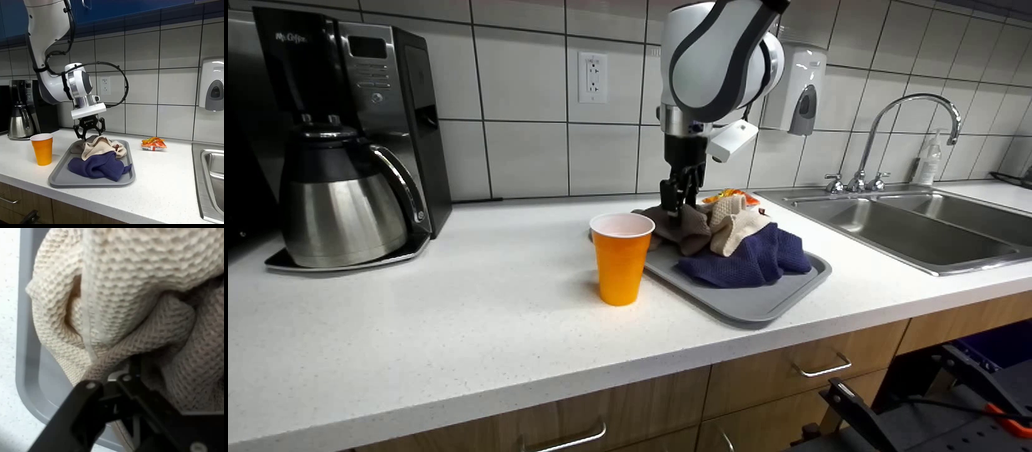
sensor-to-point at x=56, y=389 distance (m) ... 0.291
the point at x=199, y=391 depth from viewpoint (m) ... 0.125
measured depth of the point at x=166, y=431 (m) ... 0.075
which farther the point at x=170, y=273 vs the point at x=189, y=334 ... point at x=189, y=334
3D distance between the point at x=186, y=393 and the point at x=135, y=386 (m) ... 0.038
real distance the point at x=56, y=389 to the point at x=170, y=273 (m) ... 0.234
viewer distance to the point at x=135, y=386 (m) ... 0.109
